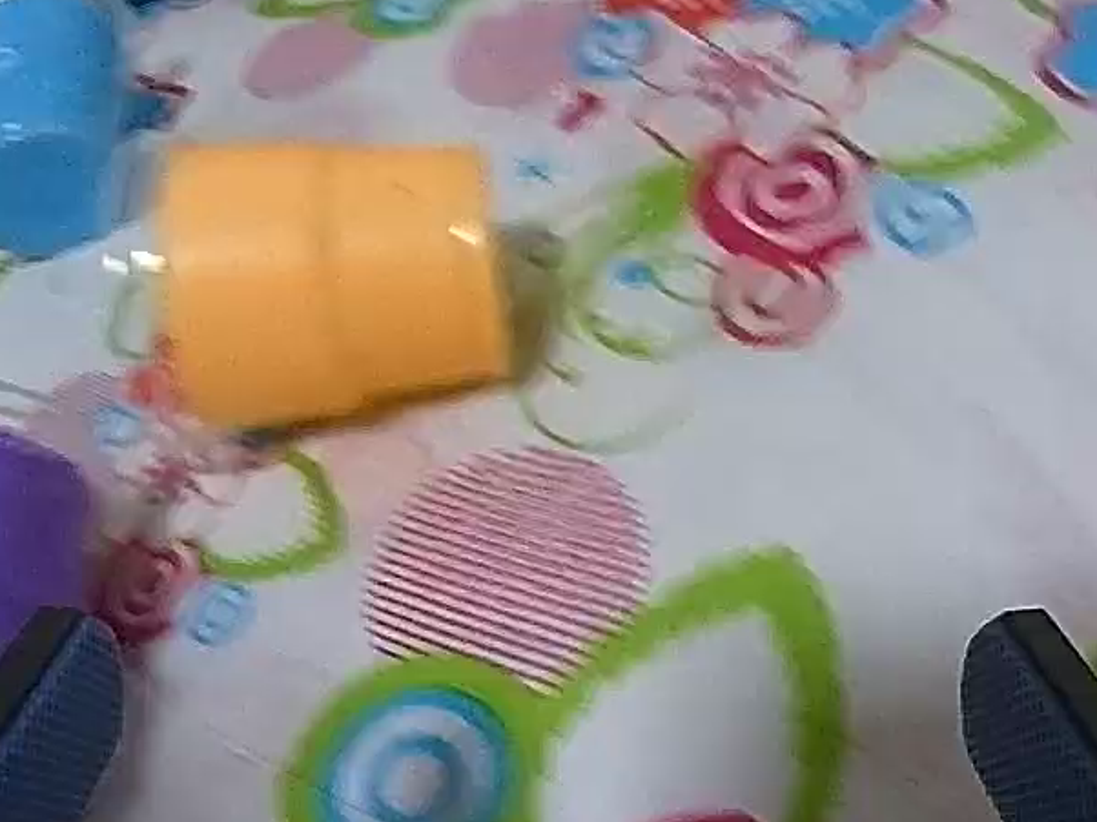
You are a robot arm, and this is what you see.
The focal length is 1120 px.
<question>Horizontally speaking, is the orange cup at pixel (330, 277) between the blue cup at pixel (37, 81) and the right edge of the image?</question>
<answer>yes</answer>
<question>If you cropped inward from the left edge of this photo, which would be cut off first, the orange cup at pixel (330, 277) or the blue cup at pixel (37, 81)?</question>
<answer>the blue cup</answer>
